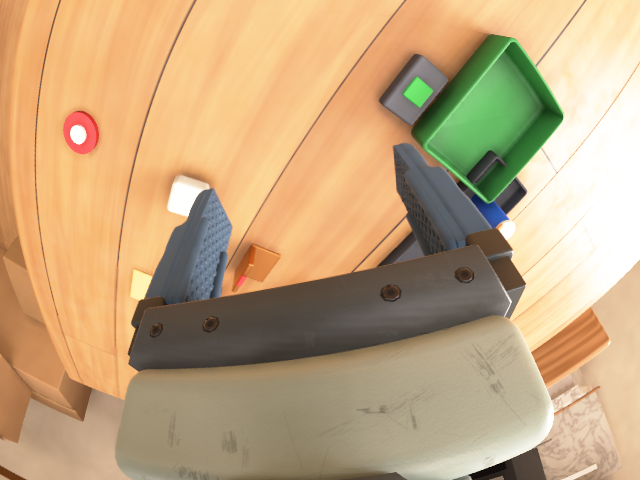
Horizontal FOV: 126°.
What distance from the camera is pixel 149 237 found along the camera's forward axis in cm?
30.3

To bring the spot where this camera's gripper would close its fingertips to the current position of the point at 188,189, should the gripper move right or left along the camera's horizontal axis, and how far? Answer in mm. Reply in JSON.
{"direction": "left", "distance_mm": 113}

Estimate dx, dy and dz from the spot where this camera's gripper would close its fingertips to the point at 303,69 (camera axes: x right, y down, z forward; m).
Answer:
(-0.006, -0.108, 0.054)

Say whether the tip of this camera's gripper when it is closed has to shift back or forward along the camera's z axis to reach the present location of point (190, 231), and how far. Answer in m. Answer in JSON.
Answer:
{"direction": "back", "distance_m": 0.032}

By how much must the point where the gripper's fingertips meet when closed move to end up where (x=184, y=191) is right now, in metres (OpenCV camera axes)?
(-0.117, -0.017, 0.094)

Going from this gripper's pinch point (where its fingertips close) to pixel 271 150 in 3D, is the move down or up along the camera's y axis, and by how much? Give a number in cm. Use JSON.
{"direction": "up", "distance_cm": 5.3}

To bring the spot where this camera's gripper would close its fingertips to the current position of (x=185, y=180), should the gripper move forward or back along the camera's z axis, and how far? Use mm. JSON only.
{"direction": "forward", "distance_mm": 96}

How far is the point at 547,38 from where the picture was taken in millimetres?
174

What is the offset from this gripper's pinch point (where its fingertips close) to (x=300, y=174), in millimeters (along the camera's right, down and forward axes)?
(-11, -34, 118)

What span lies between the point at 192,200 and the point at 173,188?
2.2cm

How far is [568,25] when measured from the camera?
159mm

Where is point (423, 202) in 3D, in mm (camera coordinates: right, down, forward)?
(38, -14, 101)

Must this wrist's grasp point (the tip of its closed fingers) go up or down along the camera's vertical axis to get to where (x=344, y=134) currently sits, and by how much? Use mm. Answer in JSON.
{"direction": "up", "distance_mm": 66}

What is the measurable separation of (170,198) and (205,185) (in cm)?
3.6

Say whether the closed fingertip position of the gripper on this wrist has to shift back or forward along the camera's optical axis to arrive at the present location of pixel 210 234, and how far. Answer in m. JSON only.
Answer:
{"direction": "back", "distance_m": 0.019}

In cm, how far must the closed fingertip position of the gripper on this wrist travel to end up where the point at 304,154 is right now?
11.6

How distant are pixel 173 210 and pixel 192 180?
0.035m

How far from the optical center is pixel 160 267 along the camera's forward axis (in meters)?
0.103

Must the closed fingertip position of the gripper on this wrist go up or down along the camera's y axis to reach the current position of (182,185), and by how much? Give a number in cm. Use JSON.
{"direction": "up", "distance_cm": 2.2}

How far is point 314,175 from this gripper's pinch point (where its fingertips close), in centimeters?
12.5
